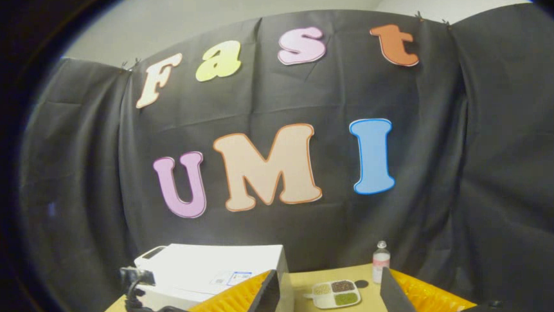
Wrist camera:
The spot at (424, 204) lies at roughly 62.4 cm from the camera.
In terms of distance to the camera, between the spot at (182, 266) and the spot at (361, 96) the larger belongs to the spot at (361, 96).
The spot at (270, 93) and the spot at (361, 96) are 32.9 cm apart.
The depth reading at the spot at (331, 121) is 69.1 cm.
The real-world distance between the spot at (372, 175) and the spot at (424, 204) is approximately 26.8 cm.
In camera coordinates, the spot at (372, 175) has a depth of 66.3 cm.
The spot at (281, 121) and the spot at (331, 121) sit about 17.3 cm from each other.
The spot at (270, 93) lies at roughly 73.4 cm from the camera.
